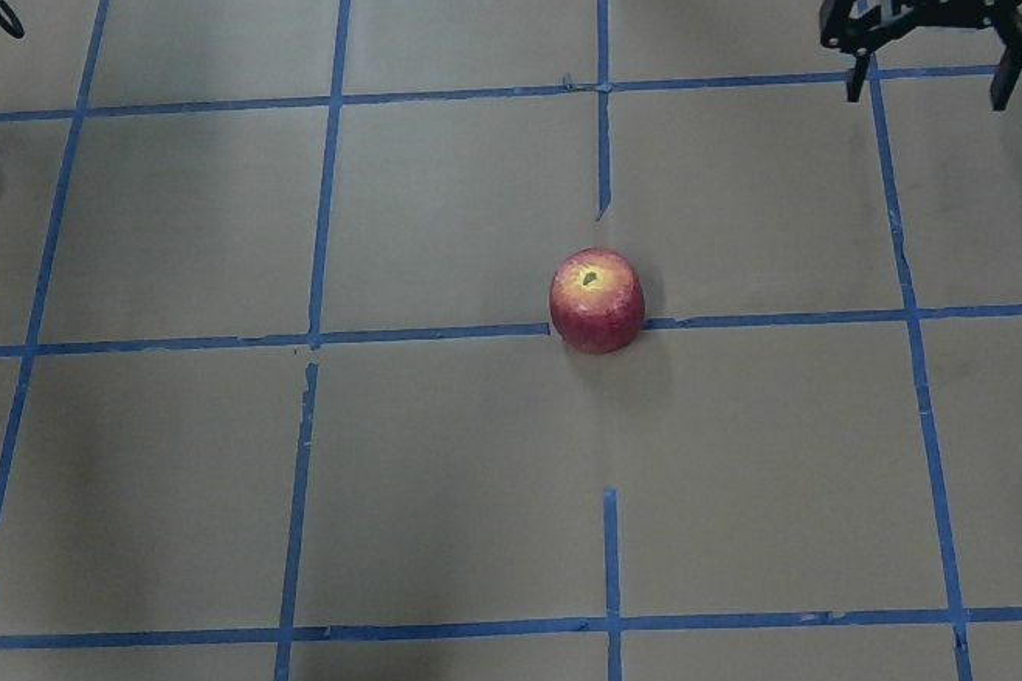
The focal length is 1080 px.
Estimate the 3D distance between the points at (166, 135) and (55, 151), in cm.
10.4
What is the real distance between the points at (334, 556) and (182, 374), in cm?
20.8
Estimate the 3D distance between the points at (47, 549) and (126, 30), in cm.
50.6
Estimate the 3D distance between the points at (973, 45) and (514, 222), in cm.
44.9
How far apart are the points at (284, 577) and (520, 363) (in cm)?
24.3
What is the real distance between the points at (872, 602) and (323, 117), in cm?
62.9
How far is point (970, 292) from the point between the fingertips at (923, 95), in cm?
23.4
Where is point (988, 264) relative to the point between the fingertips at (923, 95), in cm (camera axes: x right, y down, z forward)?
11.4, 9.5, 19.4
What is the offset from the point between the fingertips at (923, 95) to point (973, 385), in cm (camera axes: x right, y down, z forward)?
8.5, 19.2, 14.9
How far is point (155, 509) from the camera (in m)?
0.838
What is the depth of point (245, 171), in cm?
96.8
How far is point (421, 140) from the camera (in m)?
0.972
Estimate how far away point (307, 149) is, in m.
0.975
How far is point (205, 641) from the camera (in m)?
0.798
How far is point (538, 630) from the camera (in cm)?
78.4
